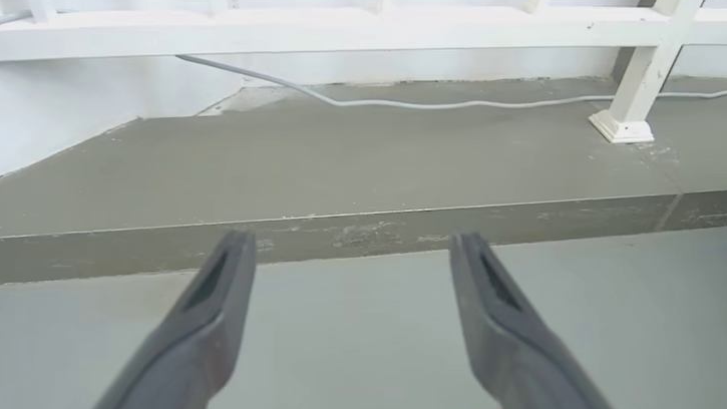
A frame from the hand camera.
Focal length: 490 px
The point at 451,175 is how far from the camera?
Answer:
approx. 668mm
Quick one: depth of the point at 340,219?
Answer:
approx. 595mm
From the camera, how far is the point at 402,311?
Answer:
approx. 579mm
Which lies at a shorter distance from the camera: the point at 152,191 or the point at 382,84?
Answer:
the point at 152,191
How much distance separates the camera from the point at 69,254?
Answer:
approx. 556mm
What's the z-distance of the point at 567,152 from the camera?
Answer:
approx. 728mm
